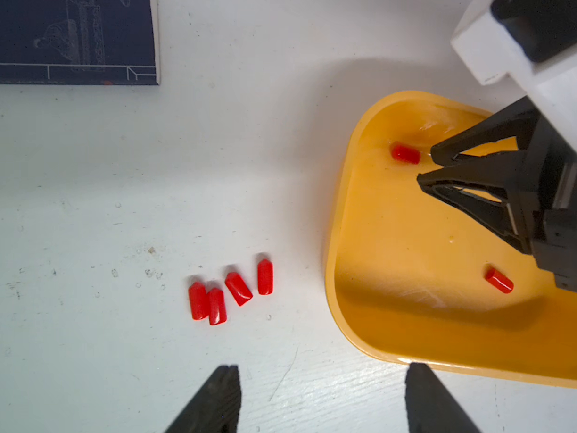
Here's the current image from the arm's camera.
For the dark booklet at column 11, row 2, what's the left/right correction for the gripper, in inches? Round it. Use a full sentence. The lateral move that lines the hand up with the dark booklet at column 11, row 2 is 8 in left.
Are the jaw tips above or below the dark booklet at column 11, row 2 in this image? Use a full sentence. The jaw tips appear below the dark booklet at column 11, row 2 in the image.
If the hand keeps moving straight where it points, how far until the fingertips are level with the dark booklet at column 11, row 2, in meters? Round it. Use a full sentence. Along where the gripper points, the separation between its tips and the dark booklet at column 11, row 2 is 0.18 m.
